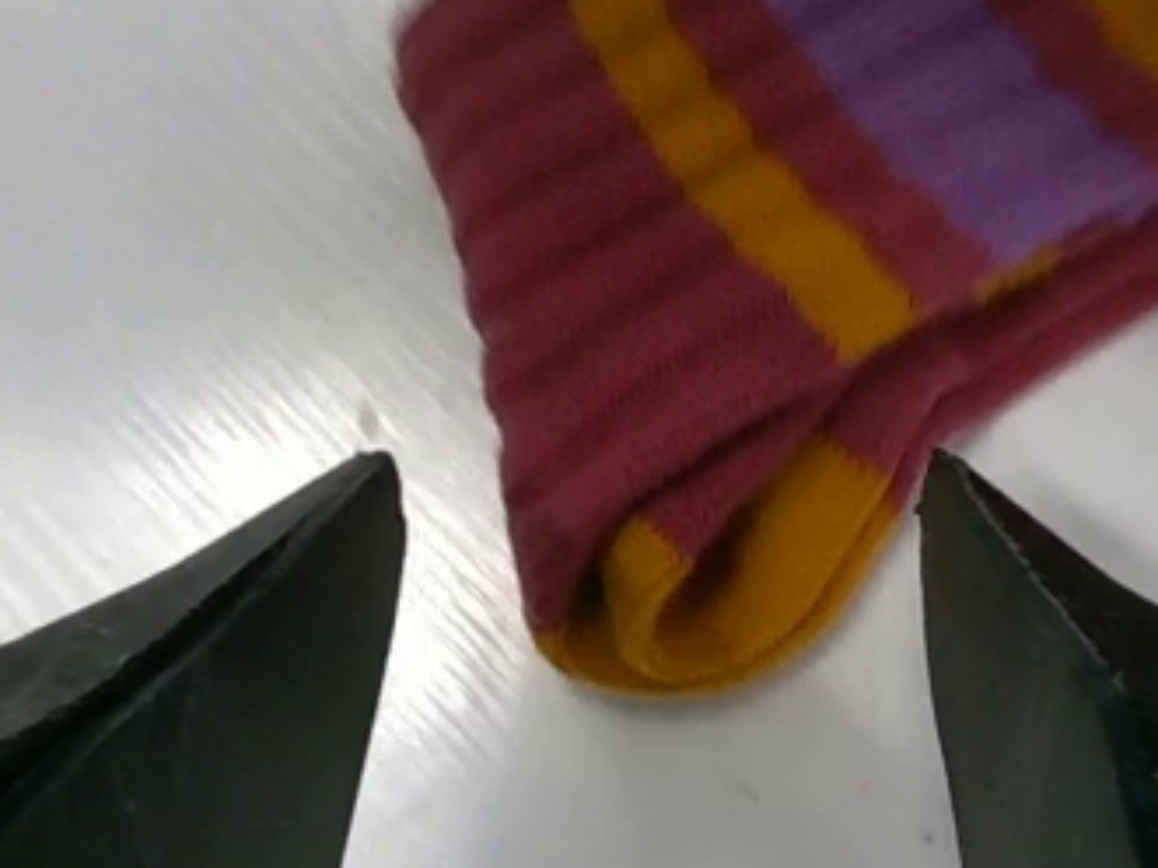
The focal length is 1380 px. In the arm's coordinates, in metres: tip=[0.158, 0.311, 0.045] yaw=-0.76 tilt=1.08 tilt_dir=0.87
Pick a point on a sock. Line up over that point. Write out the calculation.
Sock: at (865, 96)
Spot straight below the gripper: (671, 503)
Error right in the picture ≈ 0.024 m
Error up in the picture ≈ 0.050 m
Picture right, in the arm's axes = (cos(yaw), sin(yaw)) = (cos(-0.76), sin(-0.76)) = (0.725, -0.689)
Picture up, in the arm's axes = (-sin(yaw), cos(yaw)) = (0.689, 0.725)
Move = error right × picture right + error up × picture up = 0.024 × (0.725, -0.689) + 0.050 × (0.689, 0.725) = (0.052, 0.020) m
Goal = tip + move = (0.158, 0.311) + (0.052, 0.020) = (0.210, 0.331) m
Length of the move = √(0.052² + 0.020²) = 0.056 m
Lined up already (within 0.02 m)? 0.056 ≥ 0.02, so no
